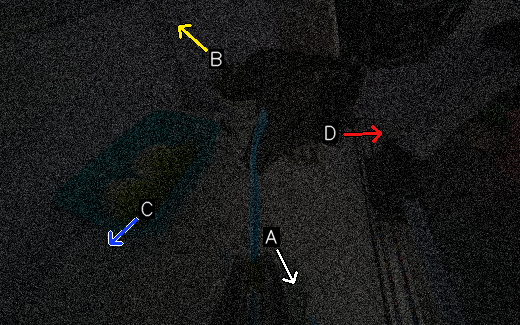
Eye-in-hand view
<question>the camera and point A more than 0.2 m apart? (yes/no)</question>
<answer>Yes.</answer>
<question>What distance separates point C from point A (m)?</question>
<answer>Straight line: 0.438 m.</answer>
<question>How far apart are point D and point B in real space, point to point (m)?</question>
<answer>0.806 m or so.</answer>
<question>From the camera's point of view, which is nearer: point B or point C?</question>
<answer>Point C, it seems.</answer>
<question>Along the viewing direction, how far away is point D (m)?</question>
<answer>0.674 m, roughly.</answer>
